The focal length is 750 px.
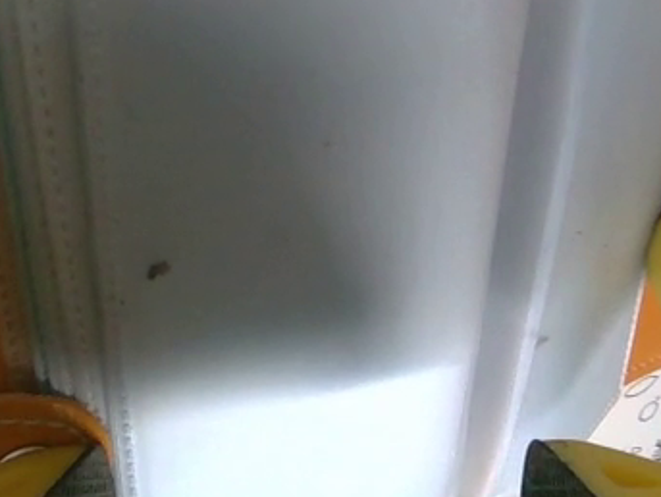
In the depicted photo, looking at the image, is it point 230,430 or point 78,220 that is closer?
point 78,220

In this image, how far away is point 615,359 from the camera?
0.501 feet

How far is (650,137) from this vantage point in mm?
127

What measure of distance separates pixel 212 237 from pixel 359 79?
0.025 m

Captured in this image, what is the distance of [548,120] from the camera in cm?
10.9

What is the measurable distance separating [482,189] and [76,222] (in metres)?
0.057

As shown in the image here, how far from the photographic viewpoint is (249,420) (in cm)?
10.2

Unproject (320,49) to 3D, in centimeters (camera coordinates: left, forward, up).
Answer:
(0.1, 8.3, 2.2)

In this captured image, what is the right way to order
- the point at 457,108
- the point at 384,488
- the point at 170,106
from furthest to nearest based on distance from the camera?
the point at 384,488 → the point at 457,108 → the point at 170,106

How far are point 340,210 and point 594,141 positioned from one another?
1.83 inches

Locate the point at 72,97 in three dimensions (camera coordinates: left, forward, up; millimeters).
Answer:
(25, 72, 15)

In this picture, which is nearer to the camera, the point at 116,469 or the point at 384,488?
the point at 116,469

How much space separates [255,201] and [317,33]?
0.021m

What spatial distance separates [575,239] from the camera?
0.126m

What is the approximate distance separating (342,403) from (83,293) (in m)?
0.043

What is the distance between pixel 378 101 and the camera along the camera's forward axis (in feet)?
0.296

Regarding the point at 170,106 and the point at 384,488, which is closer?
the point at 170,106

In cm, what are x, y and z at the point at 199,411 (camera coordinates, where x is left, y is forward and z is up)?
(1.7, 9.7, -2.1)

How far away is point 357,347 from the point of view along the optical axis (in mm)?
107

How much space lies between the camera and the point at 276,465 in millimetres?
108

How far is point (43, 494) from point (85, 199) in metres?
0.030

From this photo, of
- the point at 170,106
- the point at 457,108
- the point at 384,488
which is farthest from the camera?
the point at 384,488

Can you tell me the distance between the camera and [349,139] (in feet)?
0.298
